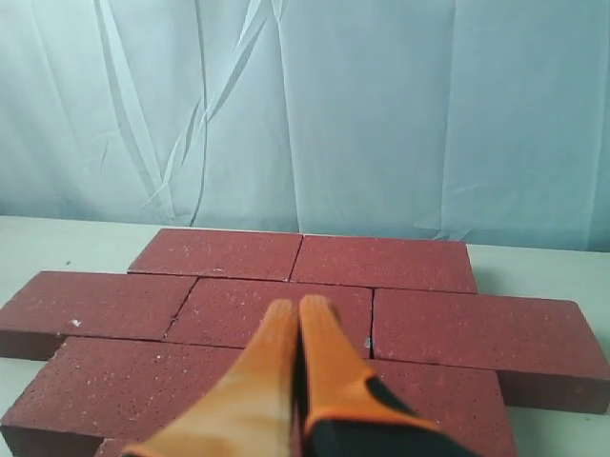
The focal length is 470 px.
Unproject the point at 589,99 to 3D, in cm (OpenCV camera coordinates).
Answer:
(37.8, -14.4, 62.7)

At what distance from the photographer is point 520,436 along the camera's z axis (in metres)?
0.471

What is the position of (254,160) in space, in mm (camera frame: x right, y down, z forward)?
(-83, -80, 789)

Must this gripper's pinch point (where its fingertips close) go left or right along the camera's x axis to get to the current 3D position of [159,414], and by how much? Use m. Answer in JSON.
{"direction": "left", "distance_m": 0.139}

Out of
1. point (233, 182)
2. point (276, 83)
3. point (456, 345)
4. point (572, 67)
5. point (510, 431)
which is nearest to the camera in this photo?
point (510, 431)

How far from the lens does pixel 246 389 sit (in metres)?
0.076

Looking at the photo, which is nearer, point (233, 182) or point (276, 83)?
point (276, 83)

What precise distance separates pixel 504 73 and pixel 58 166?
79.0 centimetres

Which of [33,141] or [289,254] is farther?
[33,141]

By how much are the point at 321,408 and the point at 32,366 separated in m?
0.642

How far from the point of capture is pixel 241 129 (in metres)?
0.767

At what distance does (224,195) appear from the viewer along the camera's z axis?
2.760 ft

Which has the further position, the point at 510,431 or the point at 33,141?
the point at 33,141

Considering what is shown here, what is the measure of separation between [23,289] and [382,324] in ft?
1.591

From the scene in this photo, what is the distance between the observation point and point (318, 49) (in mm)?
674

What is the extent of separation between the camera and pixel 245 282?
640mm

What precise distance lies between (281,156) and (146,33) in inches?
10.99

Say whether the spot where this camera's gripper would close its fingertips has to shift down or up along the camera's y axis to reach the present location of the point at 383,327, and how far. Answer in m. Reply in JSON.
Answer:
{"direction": "down", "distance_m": 0.108}

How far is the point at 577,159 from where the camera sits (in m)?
0.670

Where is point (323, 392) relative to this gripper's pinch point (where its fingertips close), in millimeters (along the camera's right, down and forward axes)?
(4, -2, -45)

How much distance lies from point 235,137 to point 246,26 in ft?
0.580

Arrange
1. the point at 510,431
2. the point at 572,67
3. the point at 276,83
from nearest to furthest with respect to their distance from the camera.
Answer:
the point at 510,431, the point at 572,67, the point at 276,83

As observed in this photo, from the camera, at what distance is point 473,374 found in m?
0.478

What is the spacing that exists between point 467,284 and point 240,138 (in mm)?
416

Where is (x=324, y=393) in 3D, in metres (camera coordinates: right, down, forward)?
(0.003, 0.030, 0.075)

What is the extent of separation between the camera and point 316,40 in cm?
66.8

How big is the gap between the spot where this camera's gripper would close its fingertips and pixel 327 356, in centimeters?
3.4
